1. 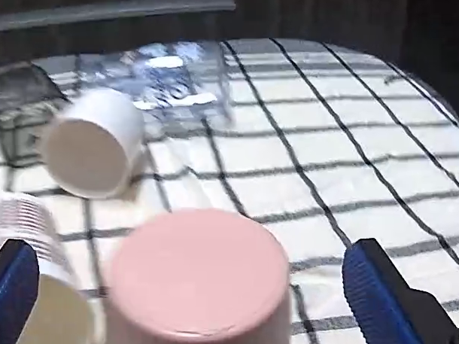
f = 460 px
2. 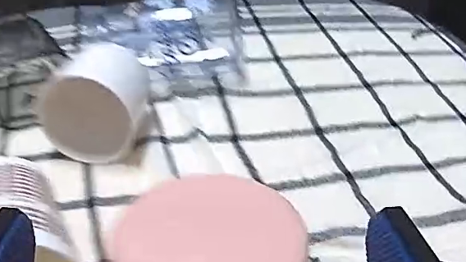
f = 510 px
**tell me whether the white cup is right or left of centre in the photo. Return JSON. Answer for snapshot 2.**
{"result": "left"}

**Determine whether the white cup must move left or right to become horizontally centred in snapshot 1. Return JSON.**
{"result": "right"}

